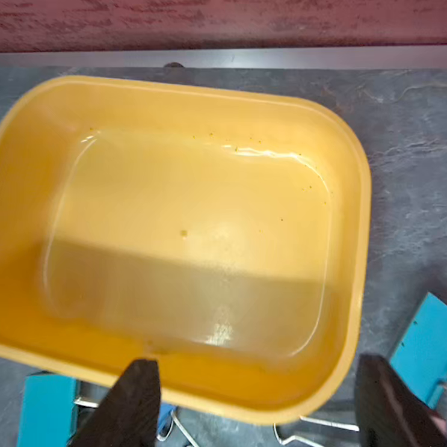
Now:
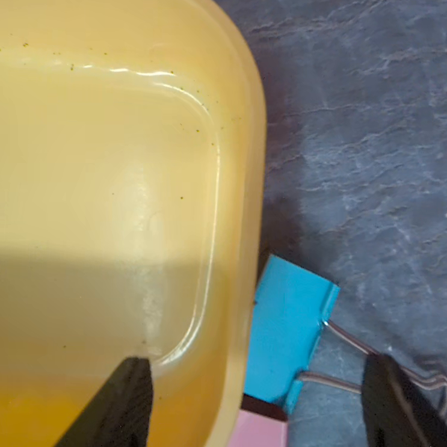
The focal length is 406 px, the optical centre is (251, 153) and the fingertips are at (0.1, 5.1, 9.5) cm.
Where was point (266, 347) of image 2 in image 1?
[417, 358]
